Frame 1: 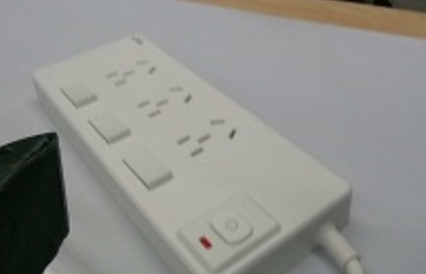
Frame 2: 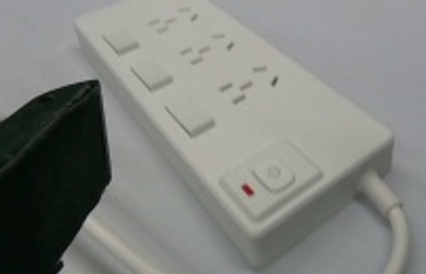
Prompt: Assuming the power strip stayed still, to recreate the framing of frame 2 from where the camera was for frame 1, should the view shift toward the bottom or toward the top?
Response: toward the bottom

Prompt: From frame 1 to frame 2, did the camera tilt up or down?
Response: down

